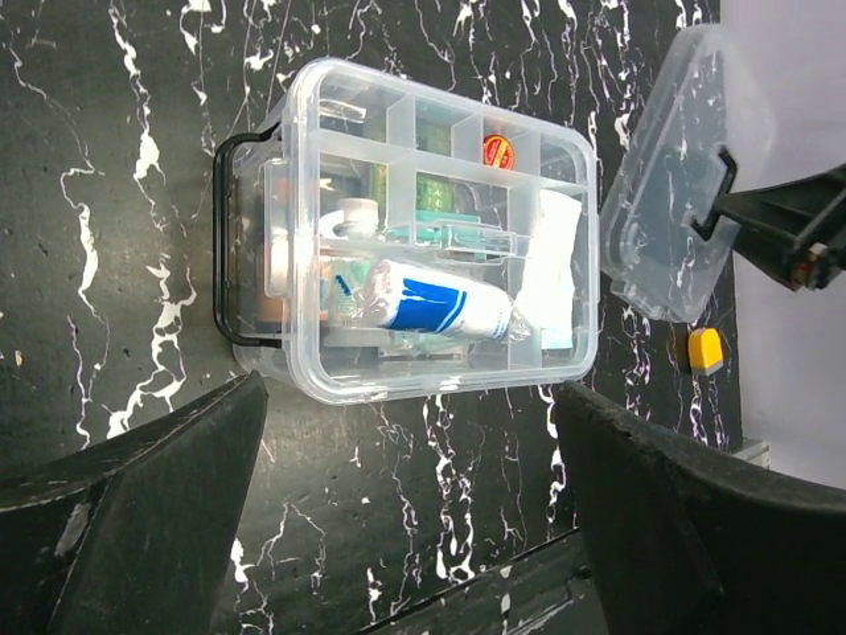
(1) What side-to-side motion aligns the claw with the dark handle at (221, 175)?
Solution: 100 millimeters left.
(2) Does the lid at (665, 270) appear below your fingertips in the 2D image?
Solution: No.
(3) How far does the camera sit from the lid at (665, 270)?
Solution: 458 millimeters from the camera.
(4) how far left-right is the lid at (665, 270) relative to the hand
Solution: Approximately 224 millimeters right.
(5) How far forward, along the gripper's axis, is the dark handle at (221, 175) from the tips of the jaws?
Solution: It's 149 millimeters.
